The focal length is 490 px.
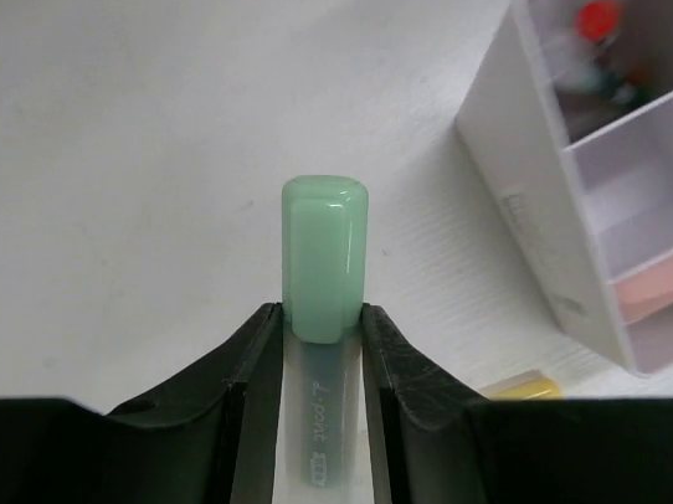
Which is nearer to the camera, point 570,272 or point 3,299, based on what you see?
point 570,272

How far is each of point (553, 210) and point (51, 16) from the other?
29.3 centimetres

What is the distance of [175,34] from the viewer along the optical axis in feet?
0.908

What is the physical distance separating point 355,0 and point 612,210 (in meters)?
0.179

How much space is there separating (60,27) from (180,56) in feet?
0.243

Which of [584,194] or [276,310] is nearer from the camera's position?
[276,310]

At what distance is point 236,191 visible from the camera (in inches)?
10.83

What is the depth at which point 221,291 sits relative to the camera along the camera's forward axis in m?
0.277

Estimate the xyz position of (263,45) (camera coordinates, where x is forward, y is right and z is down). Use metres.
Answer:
(0.272, -0.040, -0.115)

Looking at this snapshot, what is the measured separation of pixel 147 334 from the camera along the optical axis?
11.06 inches

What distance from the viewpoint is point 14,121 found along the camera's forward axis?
286mm

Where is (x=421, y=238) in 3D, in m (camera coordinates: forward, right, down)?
(0.267, 0.047, -0.007)

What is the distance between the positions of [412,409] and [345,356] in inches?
2.80

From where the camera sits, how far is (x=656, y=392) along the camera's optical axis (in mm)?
257

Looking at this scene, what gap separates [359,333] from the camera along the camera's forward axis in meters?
0.140

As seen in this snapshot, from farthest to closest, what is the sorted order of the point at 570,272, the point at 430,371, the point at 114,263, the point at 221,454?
the point at 114,263 → the point at 570,272 → the point at 430,371 → the point at 221,454

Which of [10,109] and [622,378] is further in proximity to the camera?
[10,109]

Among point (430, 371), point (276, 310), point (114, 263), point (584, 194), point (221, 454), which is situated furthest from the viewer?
point (114, 263)

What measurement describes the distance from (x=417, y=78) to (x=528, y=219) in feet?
0.334

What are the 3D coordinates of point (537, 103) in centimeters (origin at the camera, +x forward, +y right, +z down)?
(14.8, 6.1, -4.5)

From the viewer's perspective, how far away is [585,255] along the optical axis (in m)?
0.170

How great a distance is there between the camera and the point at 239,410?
0.254 feet

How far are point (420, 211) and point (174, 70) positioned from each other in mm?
160
